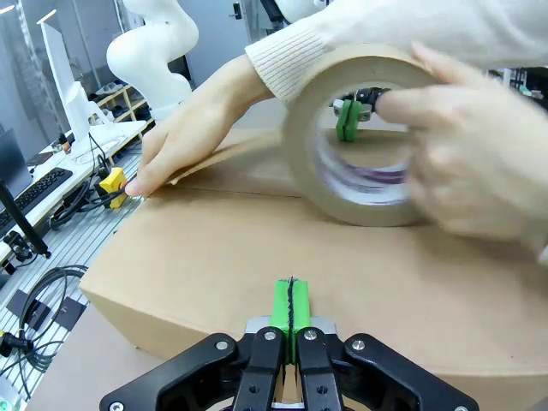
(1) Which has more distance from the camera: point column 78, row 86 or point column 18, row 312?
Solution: Point column 78, row 86.
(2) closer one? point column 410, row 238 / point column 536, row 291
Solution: Point column 536, row 291.
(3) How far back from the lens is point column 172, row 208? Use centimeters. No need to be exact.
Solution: 25 cm.
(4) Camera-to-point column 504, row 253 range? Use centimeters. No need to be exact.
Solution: 16 cm.
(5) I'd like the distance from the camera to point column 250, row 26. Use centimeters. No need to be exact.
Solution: 313 cm.
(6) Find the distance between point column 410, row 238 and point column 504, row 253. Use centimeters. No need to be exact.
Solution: 7 cm.
